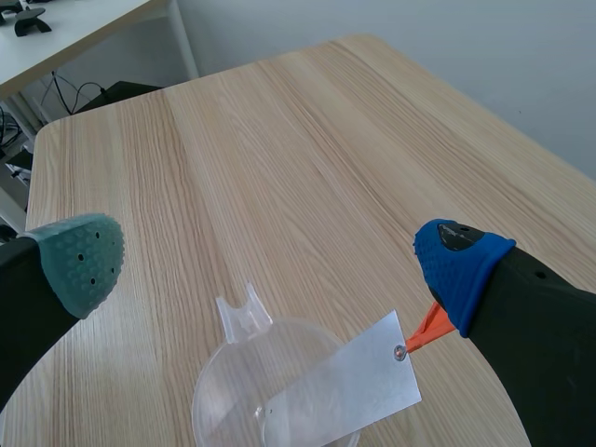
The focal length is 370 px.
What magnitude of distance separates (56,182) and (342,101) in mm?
403

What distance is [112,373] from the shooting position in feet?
0.992

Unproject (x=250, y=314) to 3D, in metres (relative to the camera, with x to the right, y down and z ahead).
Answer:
(-0.049, 0.084, 0.329)

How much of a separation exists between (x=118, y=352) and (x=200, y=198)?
185mm

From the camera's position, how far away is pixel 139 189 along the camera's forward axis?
1.462ft

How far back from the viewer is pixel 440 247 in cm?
10.1

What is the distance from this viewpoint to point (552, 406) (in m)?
0.069

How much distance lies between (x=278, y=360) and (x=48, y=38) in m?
0.869

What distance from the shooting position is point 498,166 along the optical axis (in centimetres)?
42.8

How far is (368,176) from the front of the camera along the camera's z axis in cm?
43.2

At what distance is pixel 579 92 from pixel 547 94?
0.057 metres

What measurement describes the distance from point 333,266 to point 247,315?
9.3cm

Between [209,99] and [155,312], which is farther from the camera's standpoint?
[209,99]

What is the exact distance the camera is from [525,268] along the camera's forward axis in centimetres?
7.9

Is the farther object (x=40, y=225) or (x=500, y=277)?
(x=40, y=225)

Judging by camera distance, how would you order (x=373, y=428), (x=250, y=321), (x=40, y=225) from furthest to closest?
(x=40, y=225)
(x=250, y=321)
(x=373, y=428)

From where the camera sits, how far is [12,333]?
7.5 cm

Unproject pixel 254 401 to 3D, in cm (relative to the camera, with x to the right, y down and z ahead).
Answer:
(-3.8, 14.0, 28.1)

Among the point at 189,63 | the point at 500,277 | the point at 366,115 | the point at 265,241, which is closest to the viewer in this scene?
the point at 500,277

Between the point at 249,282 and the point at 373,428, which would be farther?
the point at 249,282

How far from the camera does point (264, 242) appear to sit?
37.9cm

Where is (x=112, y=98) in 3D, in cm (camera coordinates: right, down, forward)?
(-56.6, -36.4, 106.5)
